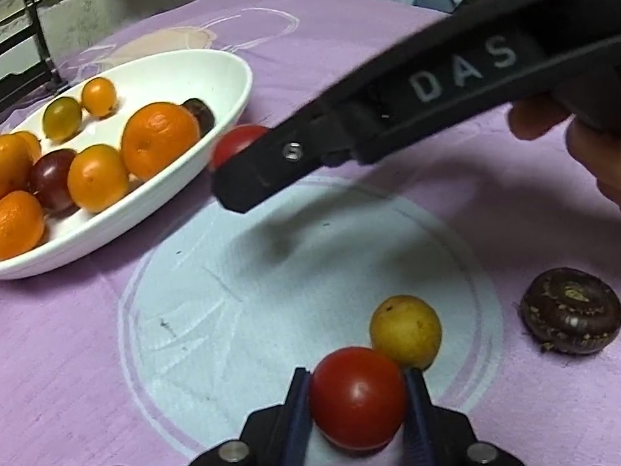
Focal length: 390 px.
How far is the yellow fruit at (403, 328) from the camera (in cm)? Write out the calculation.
Real size ≈ 2.6 cm
Endpoints: (376, 309), (438, 352)
Apparent size = √((438 − 376)² + (352 − 309)²) = 75 px
Distance from the camera = focal length × real size ÷ apparent size = 390 × 2.6 ÷ 75 = 13.5 cm
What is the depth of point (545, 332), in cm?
13.4
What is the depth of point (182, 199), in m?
0.203
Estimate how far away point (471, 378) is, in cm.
13.7
